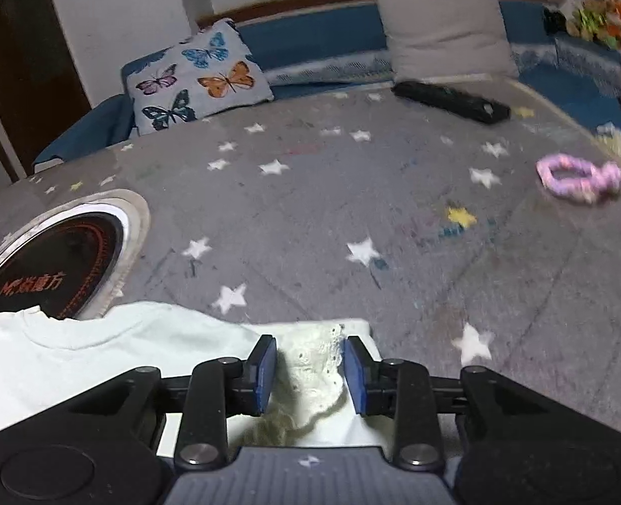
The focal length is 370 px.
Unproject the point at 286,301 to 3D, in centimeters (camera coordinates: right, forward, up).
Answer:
(-1.4, 22.0, -2.9)

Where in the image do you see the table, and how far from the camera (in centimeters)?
(410,207), 26.7 centimeters

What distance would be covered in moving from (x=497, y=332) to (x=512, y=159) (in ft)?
0.639

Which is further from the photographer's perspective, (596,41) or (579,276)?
(596,41)

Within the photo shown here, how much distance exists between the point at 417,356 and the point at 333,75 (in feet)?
5.709

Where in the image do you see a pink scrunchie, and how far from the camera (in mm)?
(578, 180), 229 mm

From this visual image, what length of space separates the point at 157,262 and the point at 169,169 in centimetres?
18.0

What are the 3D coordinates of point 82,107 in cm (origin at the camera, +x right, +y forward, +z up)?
(-149.9, 199.6, 95.8)

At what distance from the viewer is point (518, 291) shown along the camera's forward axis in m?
0.189

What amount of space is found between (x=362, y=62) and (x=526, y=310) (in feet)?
5.678

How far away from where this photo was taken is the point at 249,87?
150.4cm

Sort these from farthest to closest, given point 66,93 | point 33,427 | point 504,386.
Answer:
point 66,93 > point 504,386 > point 33,427

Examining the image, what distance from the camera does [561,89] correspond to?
1.176 metres

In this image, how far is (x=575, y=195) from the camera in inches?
9.27

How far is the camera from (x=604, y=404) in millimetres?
125

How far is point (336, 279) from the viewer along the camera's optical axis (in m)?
0.226

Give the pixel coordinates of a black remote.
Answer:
[453,102]

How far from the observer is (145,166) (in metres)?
0.442

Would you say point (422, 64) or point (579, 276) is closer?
point (579, 276)

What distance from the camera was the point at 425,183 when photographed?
28.6 cm
